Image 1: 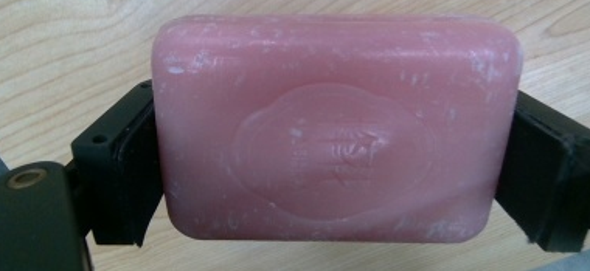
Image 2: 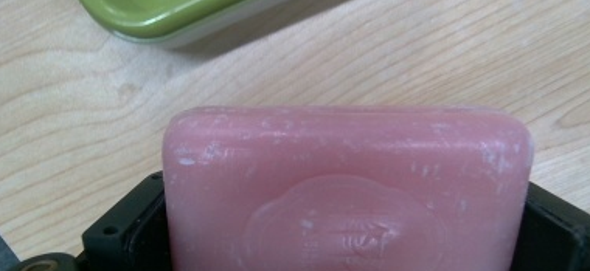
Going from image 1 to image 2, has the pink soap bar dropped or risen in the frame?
dropped
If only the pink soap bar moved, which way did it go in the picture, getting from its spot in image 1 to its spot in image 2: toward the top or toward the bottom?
toward the bottom
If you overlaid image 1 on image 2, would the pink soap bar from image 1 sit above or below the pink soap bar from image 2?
above
